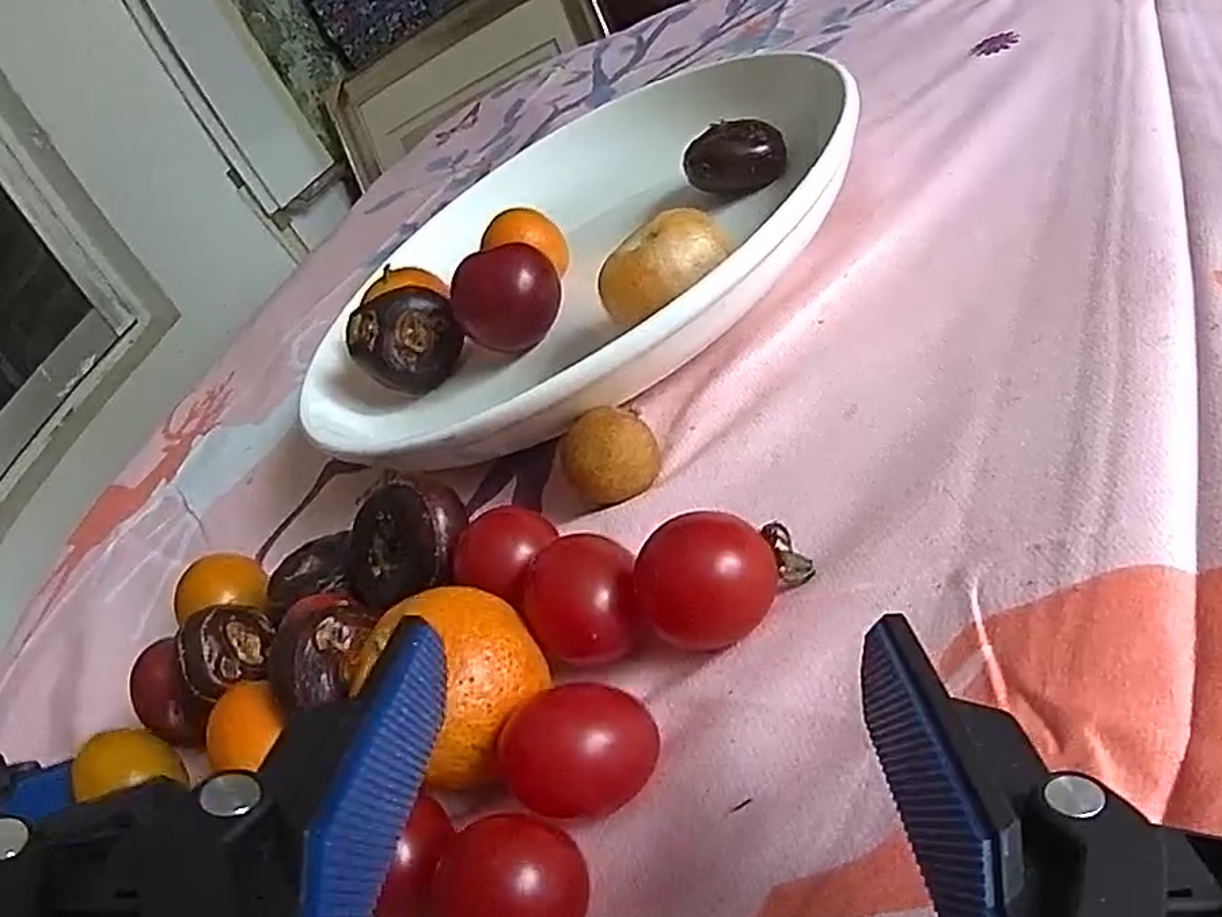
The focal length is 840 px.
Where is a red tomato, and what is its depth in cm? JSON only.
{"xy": [512, 882], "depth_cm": 12.6}
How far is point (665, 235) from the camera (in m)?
0.245
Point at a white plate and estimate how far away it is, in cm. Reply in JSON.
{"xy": [610, 165], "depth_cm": 40.9}
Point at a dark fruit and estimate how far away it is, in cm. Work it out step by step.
Pixel: (406, 336)
Edges: (382, 295), (431, 389)
Apparent size = √((431 − 382)² + (389 − 295)²) = 106 px
True size ≈ 4.3 cm
Distance = focal length × true size ÷ apparent size = 840 × 4.3 ÷ 106 = 34.1 cm
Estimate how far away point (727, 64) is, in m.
0.375
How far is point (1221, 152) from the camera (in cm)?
20.1
